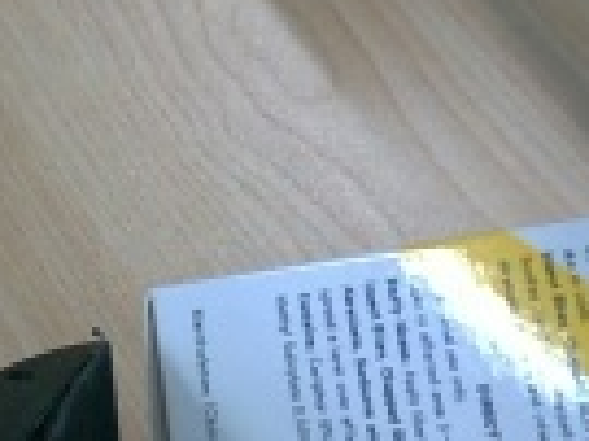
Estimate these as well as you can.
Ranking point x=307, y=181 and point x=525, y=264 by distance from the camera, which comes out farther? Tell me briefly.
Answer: It's point x=307, y=181.
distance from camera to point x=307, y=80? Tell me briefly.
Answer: Around 16.6 cm.
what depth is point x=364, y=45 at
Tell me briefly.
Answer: I'd say 16.8 cm.
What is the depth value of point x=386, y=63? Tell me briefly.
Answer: It's about 16.6 cm away.
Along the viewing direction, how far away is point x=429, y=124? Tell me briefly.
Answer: Point x=429, y=124 sits about 16.1 cm away.
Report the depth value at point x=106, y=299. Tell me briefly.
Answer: That's 15.0 cm.
